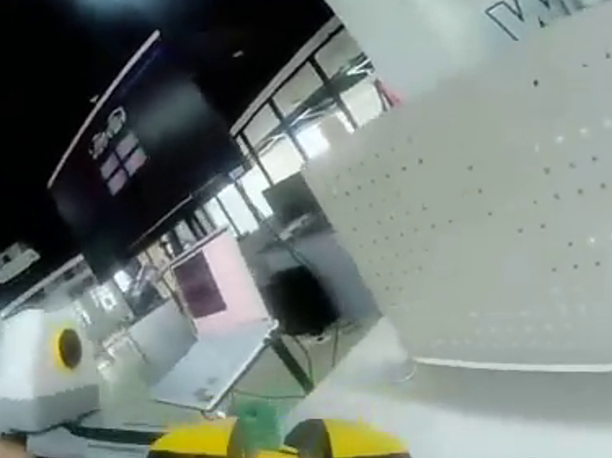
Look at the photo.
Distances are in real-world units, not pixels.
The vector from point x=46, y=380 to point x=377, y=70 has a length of 3056 mm.
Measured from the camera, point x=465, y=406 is 380 mm away.
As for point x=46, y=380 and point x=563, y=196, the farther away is point x=563, y=196.
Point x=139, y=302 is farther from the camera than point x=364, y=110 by 911 mm.
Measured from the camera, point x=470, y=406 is 375 mm away.
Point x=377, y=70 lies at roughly 2711 mm from the camera.
